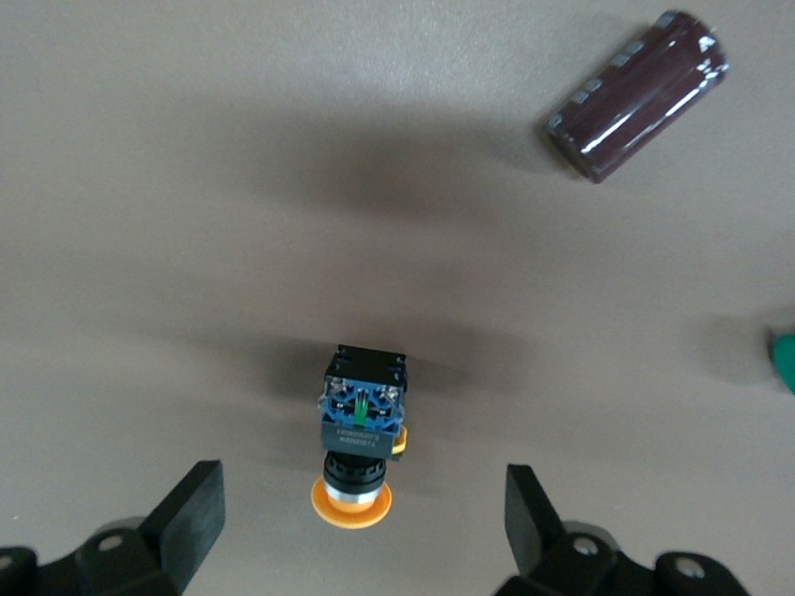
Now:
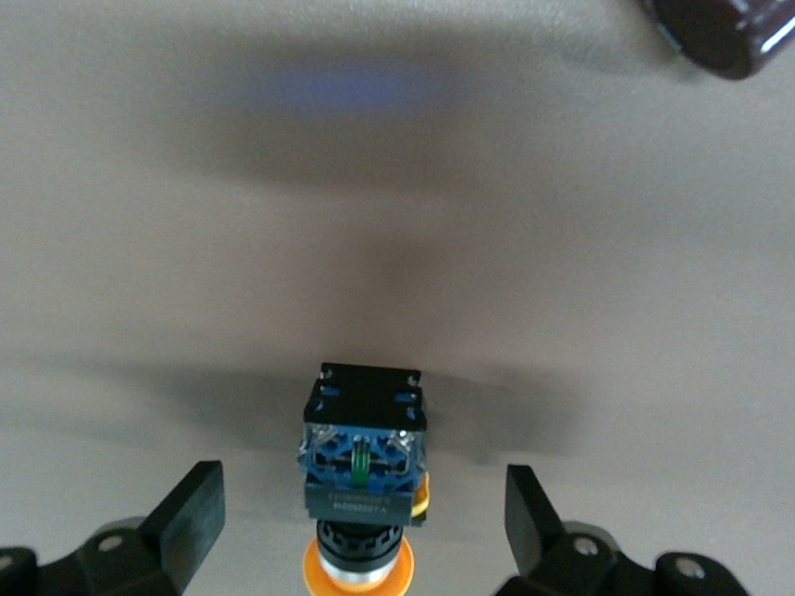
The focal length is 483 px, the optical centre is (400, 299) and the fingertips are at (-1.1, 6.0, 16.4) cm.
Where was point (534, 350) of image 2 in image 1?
[483, 344]
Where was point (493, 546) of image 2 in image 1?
[449, 499]
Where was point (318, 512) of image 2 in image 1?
[329, 444]
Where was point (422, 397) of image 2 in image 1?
[405, 369]
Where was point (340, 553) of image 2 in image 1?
[341, 477]
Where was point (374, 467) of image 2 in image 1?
[370, 412]
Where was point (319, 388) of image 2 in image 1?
[337, 358]
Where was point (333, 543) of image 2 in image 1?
[336, 470]
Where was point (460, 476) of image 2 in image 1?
[429, 437]
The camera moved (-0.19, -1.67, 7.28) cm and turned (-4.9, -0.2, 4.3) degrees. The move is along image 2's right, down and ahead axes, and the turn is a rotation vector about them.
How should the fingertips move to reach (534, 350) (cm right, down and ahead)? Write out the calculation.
Match in image 1: (483, 344)
Lens distortion: small
Corrected for the turn = (483, 344) rotated by (4.9, 0.2, -4.3) degrees = (486, 296)
Disparity in y = 296 - 350 = -54 px
Pixels from centre = 296 - 299 = -3 px
Depth = (focal length × move down - pixels from centre × move ahead) / disparity = (483 × (-1.67) - (-3) × 7.28) / (-54) = (-806.61 - (-21.84)) / (-54) = -784.77 / (-54) = 14.5 cm
Right of the camera = (x - centre x) × depth / focal length = (534 - 400) × 14.5 / 483 = 4.0 cm
Down from the camera = (y - centre y) × depth / focal length = (350 - 299) × 14.5 / 483 = 1.5 cm
From the fingertips = (right, down, depth) - fingertips = (4.0, 1.5, 14.5) - (-1.1, 6.0, 16.4) = (5.1, -4.5, -1.9) cm
Between the fingers? no
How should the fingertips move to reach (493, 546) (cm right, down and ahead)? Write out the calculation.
Match in image 1: (449, 499)
Lens distortion: small
Corrected for the turn = (449, 499) rotated by (4.9, 0.2, -4.3) degrees = (462, 448)
Disparity in y = 448 - 546 = -98 px
Pixels from centre = 448 - 299 = 149 px
Depth = (focal length × move down - pixels from centre × move ahead) / disparity = (483 × (-1.67) - 149 × 7.28) / (-98) = (-806.61 - 1084.72) / (-98) = -1891.33 / (-98) = 19.3 cm
Right of the camera ≈ 3.8 cm
Down from the camera ≈ 10.0 cm
From the fingertips = (right, down, depth) - fingertips = (3.8, 10.0, 19.3) - (-1.1, 6.0, 16.4) = (4.9, 4.0, 2.9) cm
Between the fingers? no
